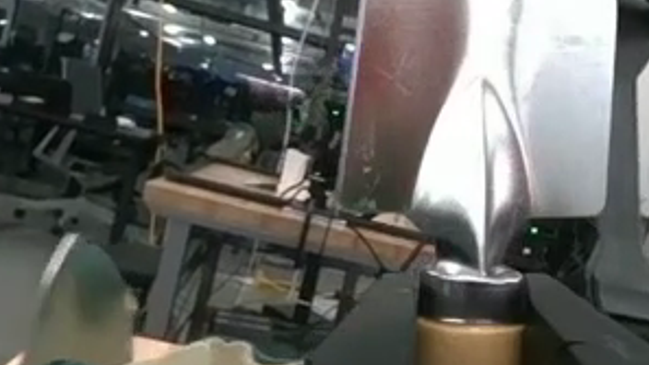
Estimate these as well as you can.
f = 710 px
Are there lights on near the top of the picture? Yes, several bright lights are visible near the top.
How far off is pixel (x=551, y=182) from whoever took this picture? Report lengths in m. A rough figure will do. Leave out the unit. 0.1
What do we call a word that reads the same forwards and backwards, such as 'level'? It is called a palindrome.
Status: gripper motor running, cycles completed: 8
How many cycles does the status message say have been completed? The status message says 8 cycles have been completed.
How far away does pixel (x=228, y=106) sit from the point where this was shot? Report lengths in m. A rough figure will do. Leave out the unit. 4.0
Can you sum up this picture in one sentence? A gripper holds a tool with a shiny metal head and a tan and black handle, in a cluttered indoor workspace with a wooden-topped table behind it.
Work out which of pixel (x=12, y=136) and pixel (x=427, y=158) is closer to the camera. pixel (x=427, y=158)
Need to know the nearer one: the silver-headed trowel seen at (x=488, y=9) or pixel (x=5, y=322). silver-headed trowel seen at (x=488, y=9)
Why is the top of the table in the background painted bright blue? The tabletop isn't bright blue; it's a light brown wood colour.
